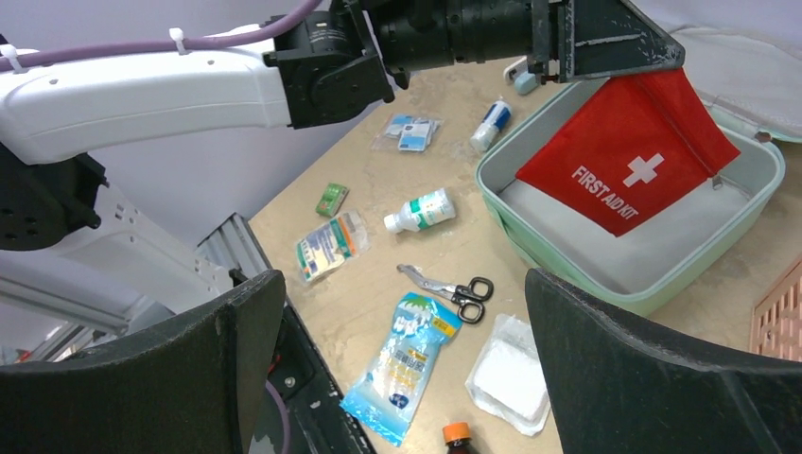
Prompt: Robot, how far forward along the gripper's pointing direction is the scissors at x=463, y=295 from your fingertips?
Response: Estimated 7.4 inches.

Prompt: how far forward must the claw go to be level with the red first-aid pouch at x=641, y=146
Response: Around 7.4 inches forward.

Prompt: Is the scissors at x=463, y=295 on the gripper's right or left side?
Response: Confirmed: right.

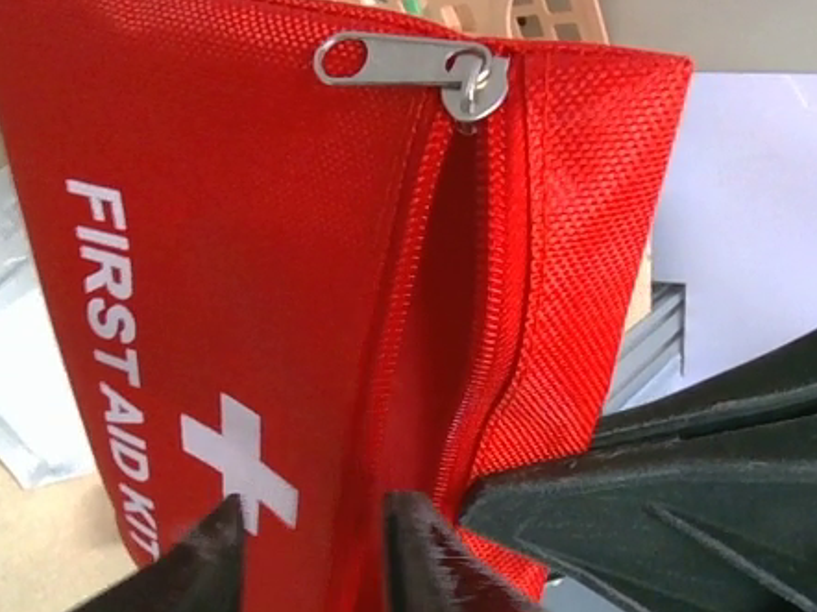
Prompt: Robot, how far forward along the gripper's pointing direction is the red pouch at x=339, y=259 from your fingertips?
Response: Estimated 0.6 inches.

